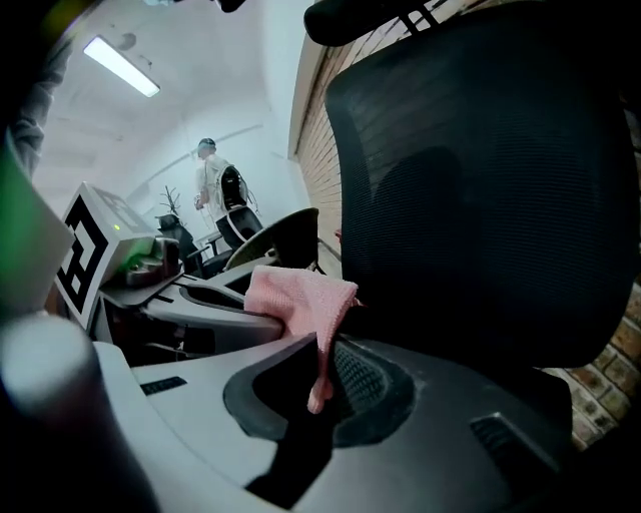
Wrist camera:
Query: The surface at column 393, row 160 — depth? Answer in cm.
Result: 20.7 cm
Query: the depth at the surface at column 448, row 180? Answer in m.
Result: 0.153 m
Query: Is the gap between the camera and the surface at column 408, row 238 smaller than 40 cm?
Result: yes
